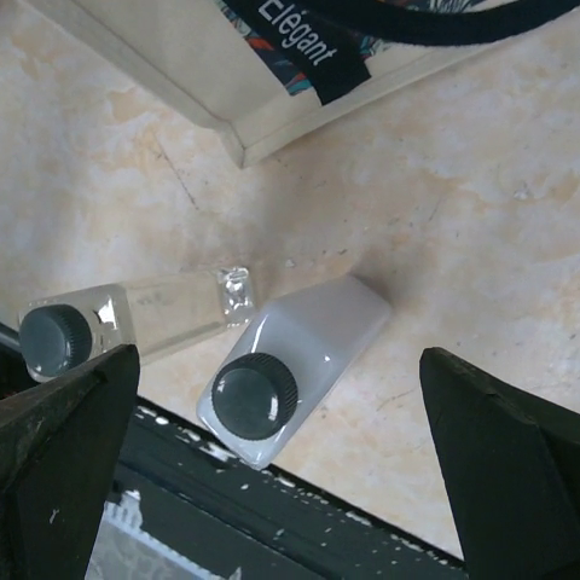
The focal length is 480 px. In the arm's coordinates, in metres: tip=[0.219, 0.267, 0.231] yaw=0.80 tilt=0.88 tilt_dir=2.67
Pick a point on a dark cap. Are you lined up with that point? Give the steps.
Dark cap: pixel (253, 389)
Going straight down, the gripper lands at: (333, 331)
Error right in the image ~ -0.024 m
Error up in the image ~ -0.020 m
Image right, in the arm's axes = (cos(yaw), sin(yaw)) = (cos(0.80), sin(0.80)) = (0.697, 0.717)
Image up, in the arm's axes = (-sin(yaw), cos(yaw)) = (-0.717, 0.697)
Move = error right * image right + error up * image up = -0.024 * (0.697, 0.717) + (-0.020) * (-0.717, 0.697) = (-0.002, -0.031) m
New position = tip + move = (0.219, 0.267) + (-0.002, -0.031) = (0.217, 0.236) m
Distance to move = sqrt((-0.002)**2 + (-0.031)**2) = 0.031 m
Lined up (within 0.02 m)? 0.031 >= 0.02, so no
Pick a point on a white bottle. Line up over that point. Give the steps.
White bottle: pixel (299, 344)
Going straight down, the gripper lands at: (333, 331)
Error right in the image ~ -0.011 m
Error up in the image ~ -0.003 m
Image right, in the arm's axes = (cos(yaw), sin(yaw)) = (cos(0.80), sin(0.80)) = (0.697, 0.717)
Image up, in the arm's axes = (-sin(yaw), cos(yaw)) = (-0.717, 0.697)
Move = error right * image right + error up * image up = -0.011 * (0.697, 0.717) + (-0.003) * (-0.717, 0.697) = (-0.006, -0.010) m
New position = tip + move = (0.219, 0.267) + (-0.006, -0.010) = (0.213, 0.257) m
Distance to move = sqrt((-0.006)**2 + (-0.010)**2) = 0.012 m
Lined up already (within 0.02 m)? 0.012 < 0.02, so yes
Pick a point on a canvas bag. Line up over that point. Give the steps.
Canvas bag: pixel (224, 61)
Going straight down, the gripper lands at: (333, 331)
Error right in the image ~ -0.067 m
Error up in the image ~ 0.140 m
Image right, in the arm's axes = (cos(yaw), sin(yaw)) = (cos(0.80), sin(0.80)) = (0.697, 0.717)
Image up, in the arm's axes = (-sin(yaw), cos(yaw)) = (-0.717, 0.697)
Move = error right * image right + error up * image up = -0.067 * (0.697, 0.717) + 0.140 * (-0.717, 0.697) = (-0.147, 0.050) m
New position = tip + move = (0.219, 0.267) + (-0.147, 0.050) = (0.072, 0.317) m
Distance to move = sqrt((-0.147)**2 + 0.050**2) = 0.155 m
Lined up already (within 0.02 m)? 0.155 >= 0.02, so no
